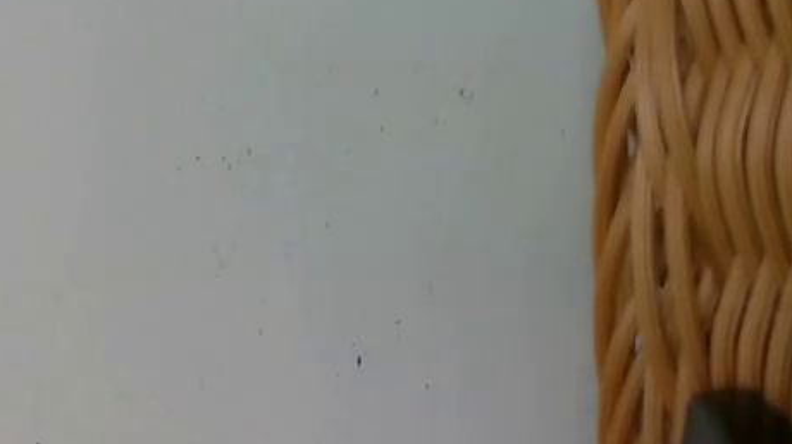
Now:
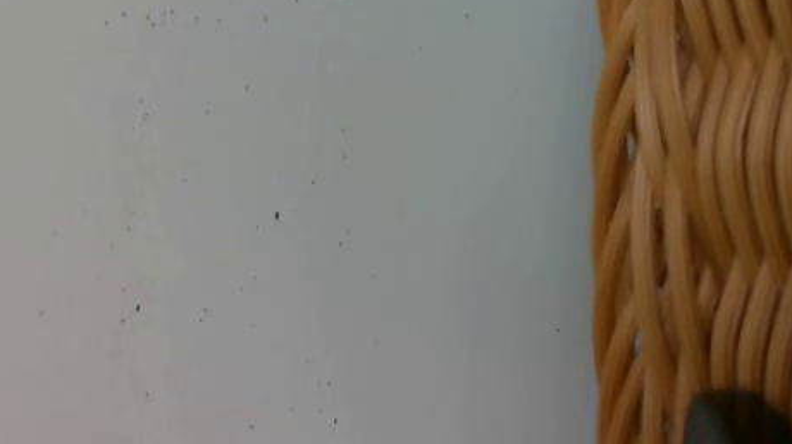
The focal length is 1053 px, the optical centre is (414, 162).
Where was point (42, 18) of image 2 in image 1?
[123, 180]
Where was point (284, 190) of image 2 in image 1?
[377, 349]
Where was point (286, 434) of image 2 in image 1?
out of view
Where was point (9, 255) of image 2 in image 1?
[84, 443]
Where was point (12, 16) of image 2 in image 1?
[92, 181]
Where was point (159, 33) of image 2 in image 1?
[245, 187]
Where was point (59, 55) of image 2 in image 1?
[140, 220]
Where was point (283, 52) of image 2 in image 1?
[376, 198]
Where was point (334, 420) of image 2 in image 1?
out of view
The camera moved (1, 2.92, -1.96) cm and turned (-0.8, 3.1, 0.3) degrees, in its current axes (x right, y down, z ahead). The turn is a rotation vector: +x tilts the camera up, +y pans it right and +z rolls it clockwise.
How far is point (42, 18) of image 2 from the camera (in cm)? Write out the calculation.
Match in image 1: (123, 180)
Lens distortion: small
Corrected for the turn = (123, 180) rotated by (0.8, -3.1, -0.3) degrees = (61, 167)
Parallax in y = 167 − 18 = 149 px
Pixels from centre = 167 − 162 = 5 px
Depth = (focal length × move down − pixels from centre × move ahead) / parallax = (1053 × 2.92 − 5 × (-1.96)) / 149 = (3074.76 − (-9.8)) / 149 = 3084.56 / 149 = 20.7 cm
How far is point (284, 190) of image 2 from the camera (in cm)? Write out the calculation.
Match in image 1: (377, 349)
Lens distortion: small
Corrected for the turn = (377, 349) rotated by (0.8, -3.1, -0.3) degrees = (321, 335)
Parallax in y = 335 − 190 = 145 px
Pixels from centre = 335 − 162 = 173 px
Depth = (focal length × move down − pixels from centre × move ahead) / parallax = (1053 × 2.92 − 173 × (-1.96)) / 145 = (3074.76 − (-339.08)) / 145 = 3413.84 / 145 = 23.5 cm
